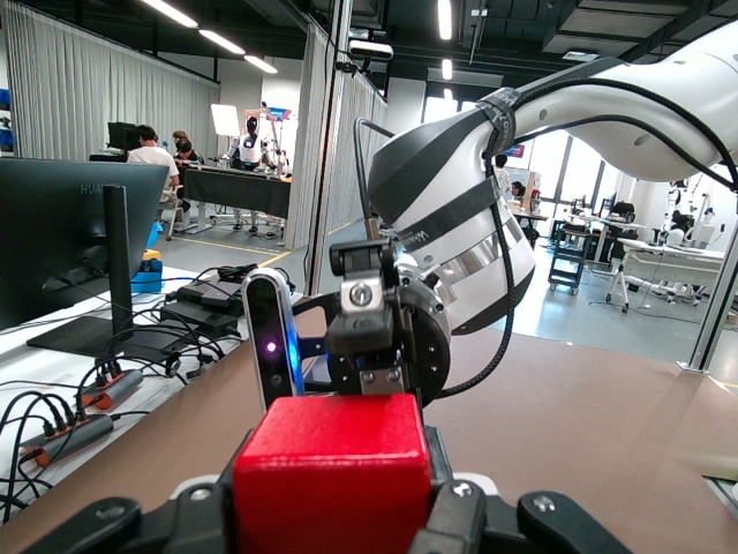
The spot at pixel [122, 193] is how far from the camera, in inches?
37.1
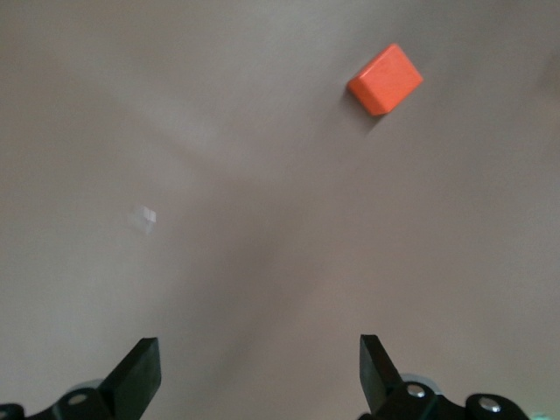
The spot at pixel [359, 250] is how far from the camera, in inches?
17.0
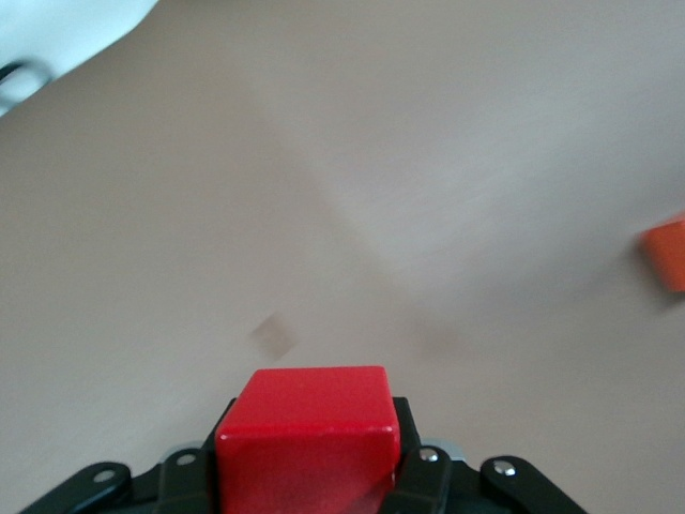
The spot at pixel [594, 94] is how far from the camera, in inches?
12.7
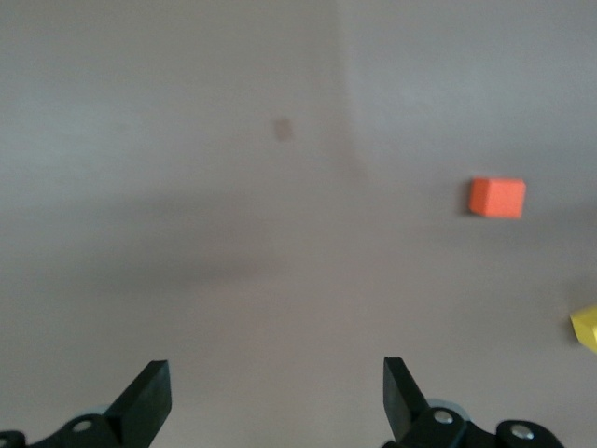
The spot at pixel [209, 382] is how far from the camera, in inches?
23.3
